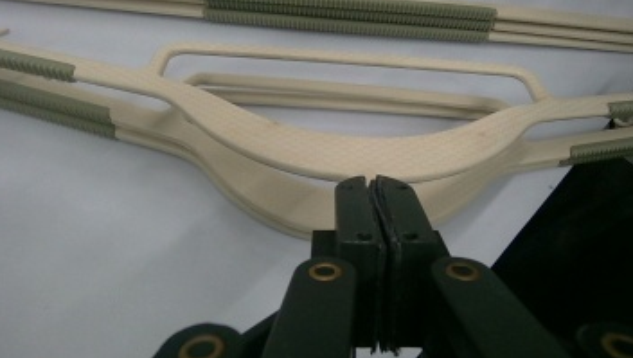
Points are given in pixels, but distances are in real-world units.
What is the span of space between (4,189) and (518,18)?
256 millimetres

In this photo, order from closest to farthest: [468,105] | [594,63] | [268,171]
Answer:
[268,171] → [468,105] → [594,63]

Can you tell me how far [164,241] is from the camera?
0.16m

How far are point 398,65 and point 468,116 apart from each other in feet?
0.14

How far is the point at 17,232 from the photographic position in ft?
0.52

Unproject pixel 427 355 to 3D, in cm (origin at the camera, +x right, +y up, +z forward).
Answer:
(2.1, -3.4, 7.4)

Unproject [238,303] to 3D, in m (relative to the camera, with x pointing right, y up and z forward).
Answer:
(-0.030, -0.048, 0.150)

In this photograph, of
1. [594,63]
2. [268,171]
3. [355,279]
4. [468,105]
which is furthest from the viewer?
[594,63]

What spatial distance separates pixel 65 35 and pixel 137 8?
3.7 cm

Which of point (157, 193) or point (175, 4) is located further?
point (175, 4)

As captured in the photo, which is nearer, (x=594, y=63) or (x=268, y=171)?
(x=268, y=171)

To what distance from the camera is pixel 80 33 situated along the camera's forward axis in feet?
0.65

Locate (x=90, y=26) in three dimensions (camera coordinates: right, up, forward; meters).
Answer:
(-0.114, 0.077, 0.202)

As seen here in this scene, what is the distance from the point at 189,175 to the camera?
0.561ft

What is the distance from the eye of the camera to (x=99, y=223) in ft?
0.53

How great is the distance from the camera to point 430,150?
0.379 ft

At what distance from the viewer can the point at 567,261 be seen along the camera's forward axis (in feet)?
0.85

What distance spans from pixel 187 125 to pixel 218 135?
6.3 cm

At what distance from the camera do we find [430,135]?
4.61 inches

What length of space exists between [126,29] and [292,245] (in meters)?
0.14

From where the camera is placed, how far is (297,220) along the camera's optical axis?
0.507 ft

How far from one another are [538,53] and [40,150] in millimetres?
250

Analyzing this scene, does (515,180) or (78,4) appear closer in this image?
(515,180)
